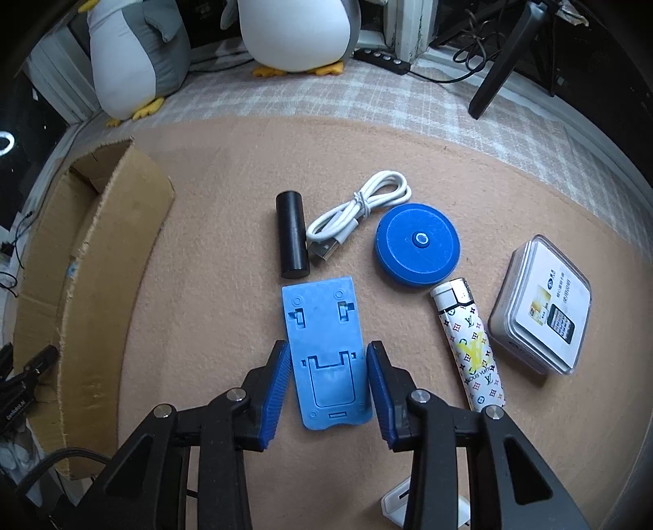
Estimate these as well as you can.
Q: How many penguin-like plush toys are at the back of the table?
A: Two
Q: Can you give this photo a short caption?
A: A robot gripper reaches over a brown table with small everyday items and an open box on it.
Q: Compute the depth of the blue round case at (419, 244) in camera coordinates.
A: Approximately 0.133 m.
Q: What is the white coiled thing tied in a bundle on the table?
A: A USB cable
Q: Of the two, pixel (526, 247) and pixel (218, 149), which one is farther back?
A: Pixel (218, 149).
